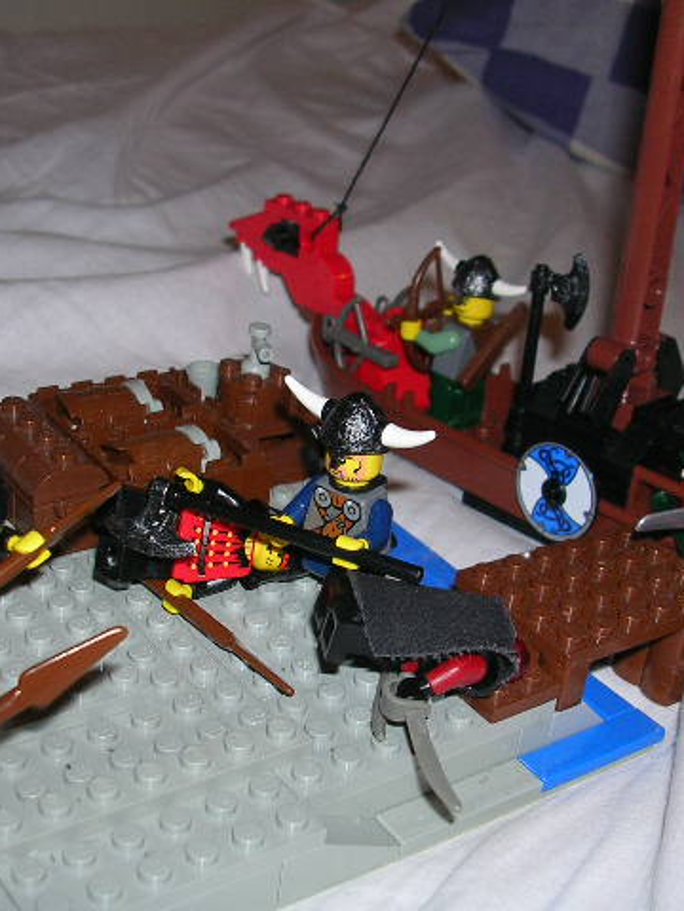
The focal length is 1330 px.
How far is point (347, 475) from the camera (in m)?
0.258
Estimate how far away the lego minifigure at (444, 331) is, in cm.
35.8
